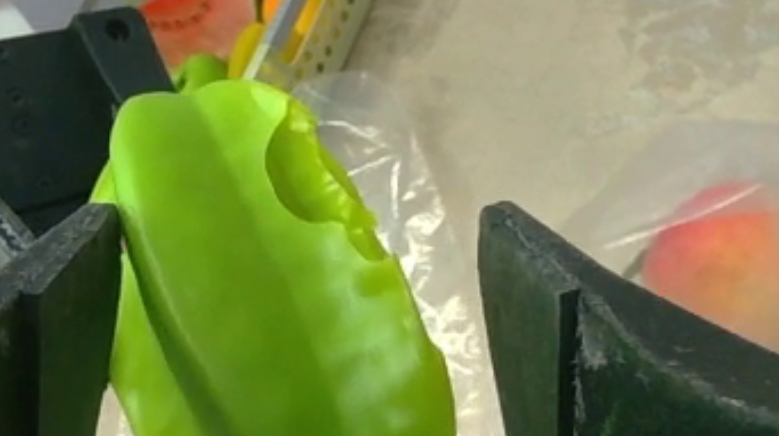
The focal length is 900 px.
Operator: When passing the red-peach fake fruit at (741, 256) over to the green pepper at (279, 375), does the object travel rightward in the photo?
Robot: No
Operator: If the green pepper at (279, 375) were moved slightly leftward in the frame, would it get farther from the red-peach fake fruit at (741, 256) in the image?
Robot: Yes
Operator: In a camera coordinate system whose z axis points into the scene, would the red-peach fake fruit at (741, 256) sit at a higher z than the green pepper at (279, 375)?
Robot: Yes
